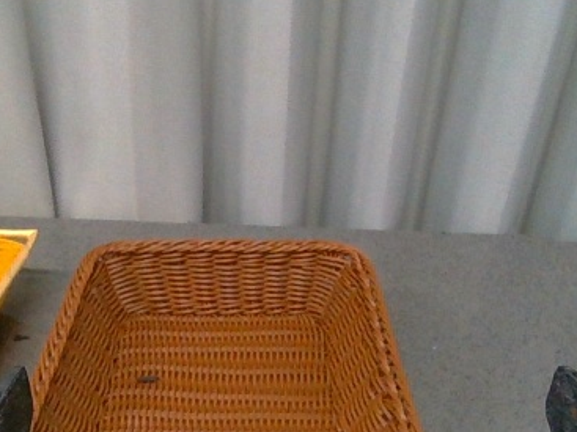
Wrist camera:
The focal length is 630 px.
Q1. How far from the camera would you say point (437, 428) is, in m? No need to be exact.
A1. 0.46

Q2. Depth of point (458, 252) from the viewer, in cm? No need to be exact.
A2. 70

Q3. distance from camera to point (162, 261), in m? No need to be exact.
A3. 0.54

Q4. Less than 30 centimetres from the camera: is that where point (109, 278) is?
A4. No

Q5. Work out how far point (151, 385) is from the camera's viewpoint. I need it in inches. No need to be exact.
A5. 18

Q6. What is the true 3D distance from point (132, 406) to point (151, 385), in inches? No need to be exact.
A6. 1

